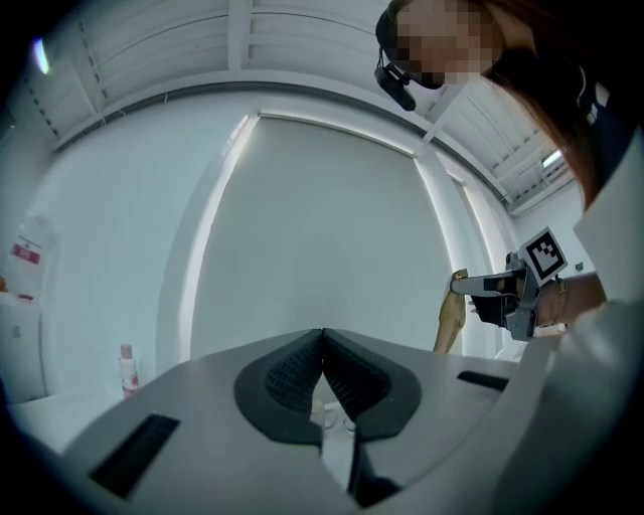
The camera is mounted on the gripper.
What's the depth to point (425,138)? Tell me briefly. 50.8 inches from the camera.
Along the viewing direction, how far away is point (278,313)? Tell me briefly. Maybe 22.6 inches.
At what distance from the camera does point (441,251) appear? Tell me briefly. Approximately 38.6 inches.
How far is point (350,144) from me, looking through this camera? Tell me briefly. Estimated at 44.7 inches.
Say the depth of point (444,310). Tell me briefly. Depth: 8.8 inches.
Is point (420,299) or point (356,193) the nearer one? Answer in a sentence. Point (420,299) is closer.
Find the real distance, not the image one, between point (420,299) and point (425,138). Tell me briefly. Around 71.2 inches.
